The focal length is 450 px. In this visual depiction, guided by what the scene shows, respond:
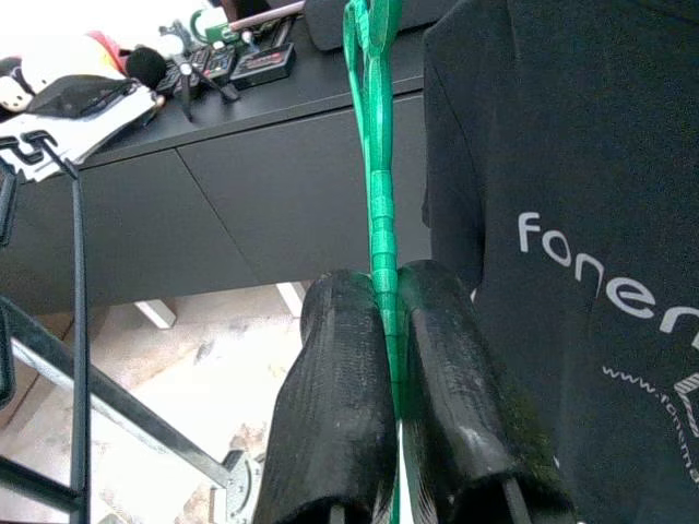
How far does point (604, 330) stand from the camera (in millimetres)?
280

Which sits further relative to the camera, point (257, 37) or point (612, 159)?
point (257, 37)

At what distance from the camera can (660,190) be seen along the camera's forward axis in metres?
0.196

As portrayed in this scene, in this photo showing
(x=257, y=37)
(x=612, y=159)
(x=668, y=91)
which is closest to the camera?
(x=668, y=91)

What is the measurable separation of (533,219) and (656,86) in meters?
0.119

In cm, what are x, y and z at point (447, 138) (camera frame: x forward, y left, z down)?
(31.5, -6.6, -8.8)

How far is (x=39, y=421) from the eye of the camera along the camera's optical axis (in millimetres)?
1045

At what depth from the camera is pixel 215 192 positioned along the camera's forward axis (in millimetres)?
709

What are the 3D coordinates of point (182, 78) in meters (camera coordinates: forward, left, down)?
(0.714, 0.279, -0.298)

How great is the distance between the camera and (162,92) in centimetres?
74.5

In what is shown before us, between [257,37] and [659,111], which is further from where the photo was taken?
[257,37]

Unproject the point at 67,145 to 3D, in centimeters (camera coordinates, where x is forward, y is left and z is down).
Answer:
(65.8, 43.1, -17.4)

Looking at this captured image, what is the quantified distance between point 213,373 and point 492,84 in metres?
0.923

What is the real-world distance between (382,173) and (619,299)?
0.706 ft

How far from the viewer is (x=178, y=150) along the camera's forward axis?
655 millimetres

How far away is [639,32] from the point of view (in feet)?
0.545

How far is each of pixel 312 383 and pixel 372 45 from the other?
7.8cm

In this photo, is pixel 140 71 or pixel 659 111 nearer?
pixel 659 111

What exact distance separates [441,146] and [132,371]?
1.016m

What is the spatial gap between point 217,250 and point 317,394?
0.793m

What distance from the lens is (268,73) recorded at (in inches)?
26.40

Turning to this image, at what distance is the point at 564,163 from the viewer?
0.232 meters

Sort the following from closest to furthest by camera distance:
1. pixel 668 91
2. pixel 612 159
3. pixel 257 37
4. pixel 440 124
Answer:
pixel 668 91 < pixel 612 159 < pixel 440 124 < pixel 257 37
